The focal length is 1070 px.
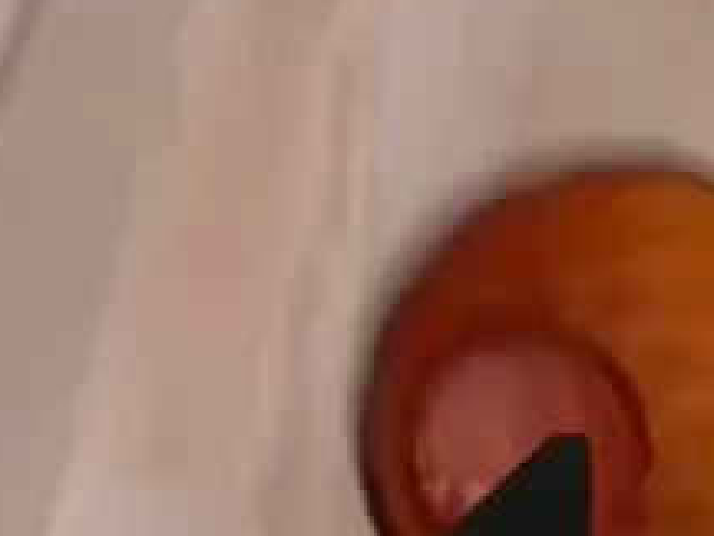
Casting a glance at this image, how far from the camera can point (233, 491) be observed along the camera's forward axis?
0.275 meters

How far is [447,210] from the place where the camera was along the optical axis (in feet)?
0.954

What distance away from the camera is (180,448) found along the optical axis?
10.90 inches

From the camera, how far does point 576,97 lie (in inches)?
11.76

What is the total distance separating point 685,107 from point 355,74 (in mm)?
94

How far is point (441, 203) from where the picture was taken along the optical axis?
0.956 feet

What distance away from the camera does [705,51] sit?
302 mm

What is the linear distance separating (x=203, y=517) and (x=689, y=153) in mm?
163

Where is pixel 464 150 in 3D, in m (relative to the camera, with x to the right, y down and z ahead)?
(0.030, -0.032, 0.295)

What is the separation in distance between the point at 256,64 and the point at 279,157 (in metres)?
0.027

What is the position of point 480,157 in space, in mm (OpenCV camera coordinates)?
(35, -30, 294)

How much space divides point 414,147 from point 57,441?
11.7 centimetres

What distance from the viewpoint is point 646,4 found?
305 millimetres

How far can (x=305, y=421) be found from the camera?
278 mm

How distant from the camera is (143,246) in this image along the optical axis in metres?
0.288

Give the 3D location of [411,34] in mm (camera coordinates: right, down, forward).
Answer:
(16, -65, 302)
